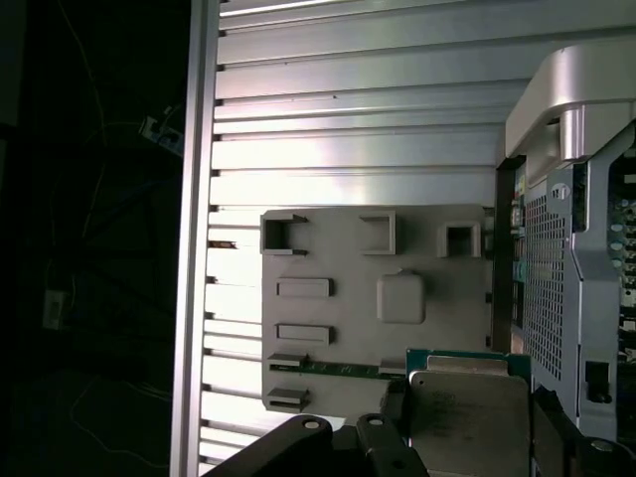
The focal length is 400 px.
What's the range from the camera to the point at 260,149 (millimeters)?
About 395 mm.

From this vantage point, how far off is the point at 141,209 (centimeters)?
About 144.5 cm.

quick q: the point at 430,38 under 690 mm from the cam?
Yes.

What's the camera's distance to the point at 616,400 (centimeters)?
About 18.7 cm.

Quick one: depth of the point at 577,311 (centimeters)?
About 19.1 cm.

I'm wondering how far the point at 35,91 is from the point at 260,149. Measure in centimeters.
About 145.5 cm.

